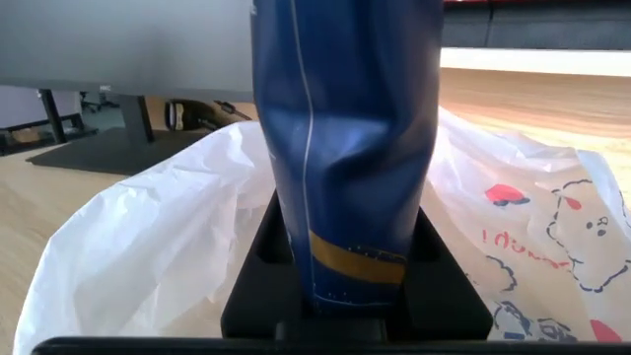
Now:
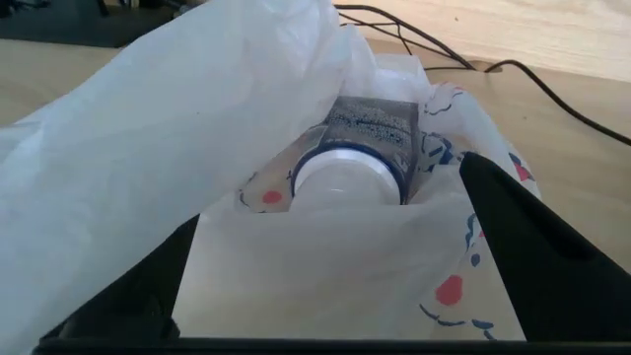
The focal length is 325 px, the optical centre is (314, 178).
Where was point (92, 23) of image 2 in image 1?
[136, 149]
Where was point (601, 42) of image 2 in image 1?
out of view
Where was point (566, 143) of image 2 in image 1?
out of view
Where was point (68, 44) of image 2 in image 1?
[111, 173]
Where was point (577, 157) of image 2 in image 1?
out of view
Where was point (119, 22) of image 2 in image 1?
[161, 148]
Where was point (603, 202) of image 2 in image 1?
out of view
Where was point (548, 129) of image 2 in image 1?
out of view
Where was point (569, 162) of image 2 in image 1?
out of view
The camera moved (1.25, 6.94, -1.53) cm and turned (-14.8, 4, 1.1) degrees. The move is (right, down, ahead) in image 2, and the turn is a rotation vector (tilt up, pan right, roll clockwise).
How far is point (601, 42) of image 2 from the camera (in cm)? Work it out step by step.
Same point in image 1: out of view, so can't triangulate
Depth by eye ≈ 40.3 cm
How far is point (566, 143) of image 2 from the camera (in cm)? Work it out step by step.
Same point in image 1: out of view, so can't triangulate
Depth by eye ≈ 29.0 cm
